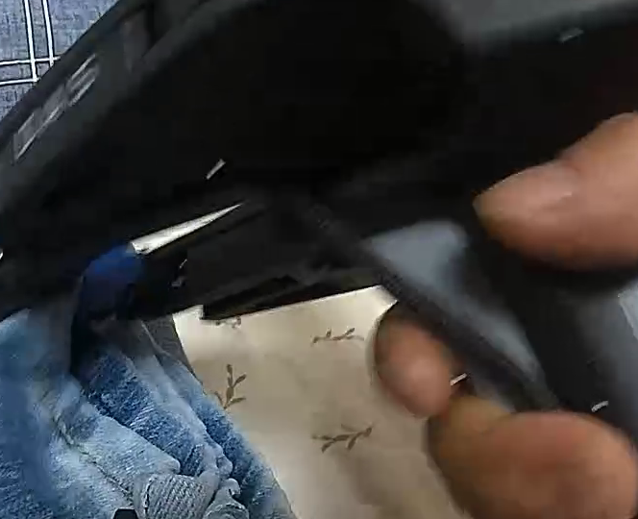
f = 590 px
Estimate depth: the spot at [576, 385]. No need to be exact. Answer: about 8 cm
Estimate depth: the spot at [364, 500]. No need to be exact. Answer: about 20 cm
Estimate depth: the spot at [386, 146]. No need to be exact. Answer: about 9 cm
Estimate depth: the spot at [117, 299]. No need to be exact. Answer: about 15 cm
